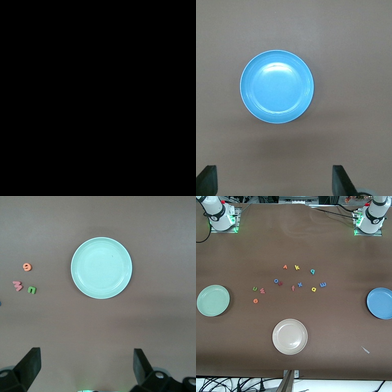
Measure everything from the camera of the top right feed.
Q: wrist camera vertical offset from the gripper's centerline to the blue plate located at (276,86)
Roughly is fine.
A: I'd say 5 centimetres up.
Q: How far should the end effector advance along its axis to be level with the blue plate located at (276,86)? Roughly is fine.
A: 39 centimetres from the fingertips.
